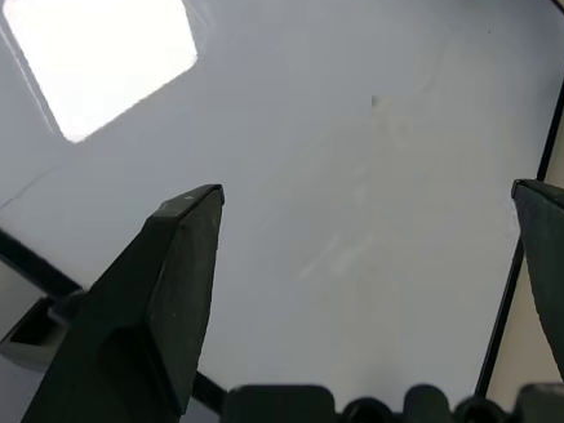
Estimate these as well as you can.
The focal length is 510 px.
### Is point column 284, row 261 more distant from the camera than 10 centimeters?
Yes.

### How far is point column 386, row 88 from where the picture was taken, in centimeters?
I'd say 22.5 centimeters.

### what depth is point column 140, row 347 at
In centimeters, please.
About 7.9 centimeters from the camera.

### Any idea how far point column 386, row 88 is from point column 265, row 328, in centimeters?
About 12.2 centimeters apart.

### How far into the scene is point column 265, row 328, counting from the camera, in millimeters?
I'd say 164 millimeters.

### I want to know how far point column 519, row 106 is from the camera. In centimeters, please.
Looks like 26.9 centimeters.

